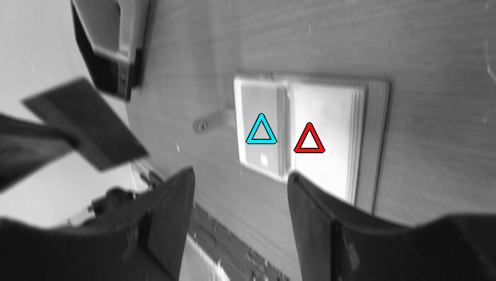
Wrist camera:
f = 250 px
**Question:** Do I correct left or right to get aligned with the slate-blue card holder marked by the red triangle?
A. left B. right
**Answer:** B. right

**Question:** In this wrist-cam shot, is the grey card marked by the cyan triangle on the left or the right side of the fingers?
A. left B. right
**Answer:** B. right

